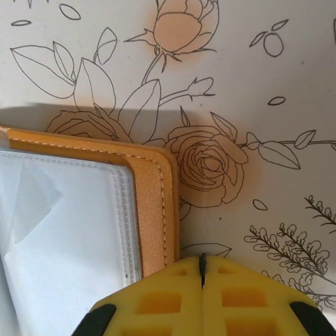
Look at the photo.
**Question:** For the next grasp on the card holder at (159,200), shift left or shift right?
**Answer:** left

